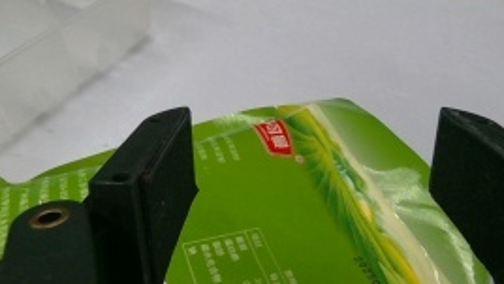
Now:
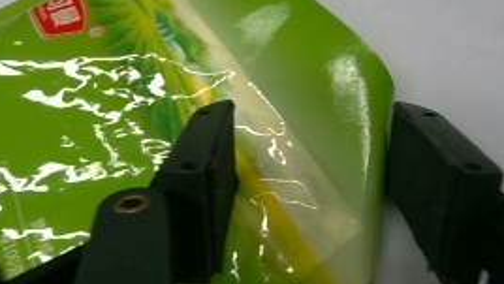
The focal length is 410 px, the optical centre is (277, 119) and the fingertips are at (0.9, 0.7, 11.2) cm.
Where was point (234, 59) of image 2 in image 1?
[381, 194]
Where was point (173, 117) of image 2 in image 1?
[352, 223]
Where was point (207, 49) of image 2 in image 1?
[366, 184]
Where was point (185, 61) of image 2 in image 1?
[354, 190]
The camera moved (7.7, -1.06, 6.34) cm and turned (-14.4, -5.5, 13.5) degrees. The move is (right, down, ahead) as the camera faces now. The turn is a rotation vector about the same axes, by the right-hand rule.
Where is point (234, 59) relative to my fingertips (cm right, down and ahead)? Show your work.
In image 1: (381, 194)
Lens distortion: small
With the camera's turn undone = (381, 194) rotated by (14.4, 5.5, -13.5) degrees = (426, 60)
Parallax in x = 426 - 234 = 192 px
Pixels from centre = 426 - 277 = 149 px
Depth = (focal length * move right - pixels from centre * move ahead) / parallax = (410 * 7.7 - 149 * 6.34) / 192 = (3157 - 944.66) / 192 = 2212.34 / 192 = 11.5 cm
Right of the camera = (x - centre x) * depth / focal length = (234 - 277) * 11.5 / 410 = -1.2 cm
Down from the camera = (y - centre y) * depth / focal length = (59 - 119) * 11.5 / 410 = -1.7 cm
Offset = (right, down, depth) - fingertips = (-1.2, -1.7, 11.5) - (0.9, 0.7, 11.2) = (-2.1, -2.4, 0.3) cm
Between the fingers? no
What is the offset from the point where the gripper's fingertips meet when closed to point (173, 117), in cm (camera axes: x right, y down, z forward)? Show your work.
In image 1: (352, 223)
Lens distortion: small
With the camera's turn undone = (352, 223) rotated by (14.4, 5.5, -13.5) degrees = (401, 95)
Parallax in x = 401 - 173 = 228 px
Pixels from centre = 401 - 277 = 124 px
Depth = (focal length * move right - pixels from centre * move ahead) / parallax = (410 * 7.7 - 124 * 6.34) / 228 = (3157 - 786.16) / 228 = 2370.84 / 228 = 10.4 cm
Right of the camera = (x - centre x) * depth / focal length = (173 - 277) * 10.4 / 410 = -2.6 cm
Down from the camera = (y - centre y) * depth / focal length = (117 - 119) * 10.4 / 410 = -0.1 cm
Offset = (right, down, depth) - fingertips = (-2.6, -0.1, 10.4) - (0.9, 0.7, 11.2) = (-3.5, -0.8, -0.8) cm
Between the fingers? maybe
